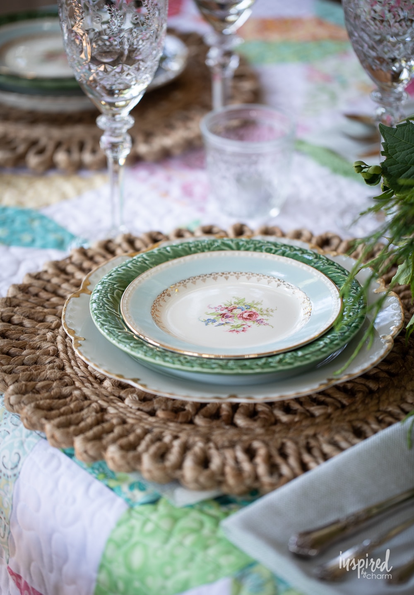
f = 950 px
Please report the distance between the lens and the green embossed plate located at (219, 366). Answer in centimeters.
About 66 cm
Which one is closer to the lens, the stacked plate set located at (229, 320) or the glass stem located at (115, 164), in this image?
The stacked plate set
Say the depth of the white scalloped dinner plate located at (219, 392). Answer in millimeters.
About 671 mm
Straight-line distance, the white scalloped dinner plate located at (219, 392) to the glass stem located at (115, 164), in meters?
About 0.37 m
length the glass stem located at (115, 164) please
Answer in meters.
About 0.12 m
